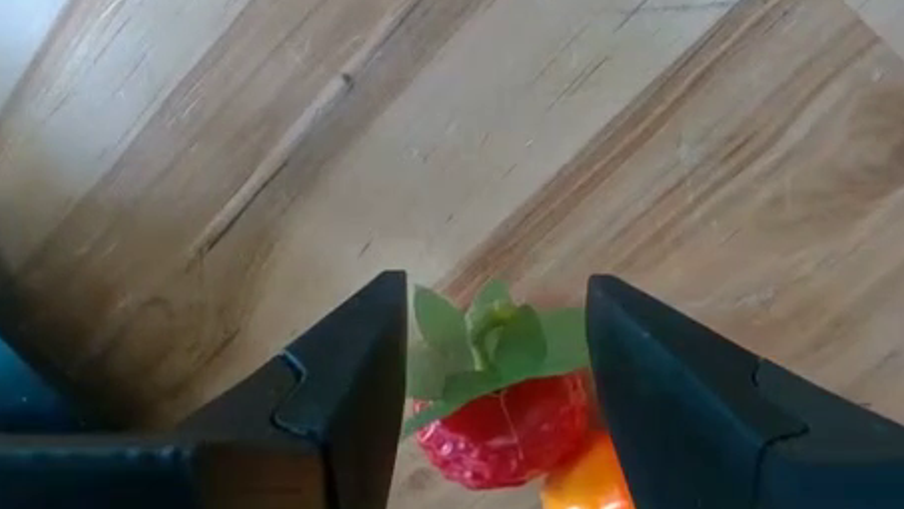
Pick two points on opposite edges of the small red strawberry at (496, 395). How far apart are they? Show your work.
Physical span ≈ 3.8 cm
Opposite edges: (496, 284), (496, 486)
Span in pixels = 486 − 284 = 202 px
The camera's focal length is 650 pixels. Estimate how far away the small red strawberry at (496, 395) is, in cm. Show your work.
Distance = focal length × physical span ÷ span in pixels = 650 × 3.8 ÷ 202 = 12.2 cm
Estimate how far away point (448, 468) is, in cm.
11.3
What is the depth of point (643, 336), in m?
0.08
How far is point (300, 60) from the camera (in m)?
0.13
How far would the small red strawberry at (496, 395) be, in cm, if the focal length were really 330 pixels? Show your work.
Distance = focal length × physical span ÷ span in pixels = 330 × 3.8 ÷ 202 = 6.2 cm
